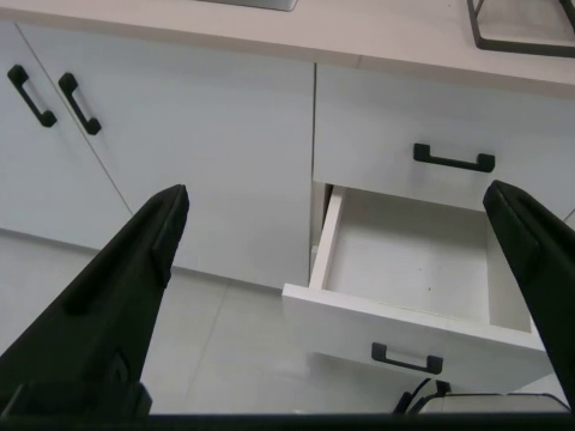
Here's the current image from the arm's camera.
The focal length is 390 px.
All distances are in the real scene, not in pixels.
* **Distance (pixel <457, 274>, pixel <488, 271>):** 6 centimetres.
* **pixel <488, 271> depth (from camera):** 69 centimetres.
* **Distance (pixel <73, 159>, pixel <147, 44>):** 35 centimetres.
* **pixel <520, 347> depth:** 45 centimetres.
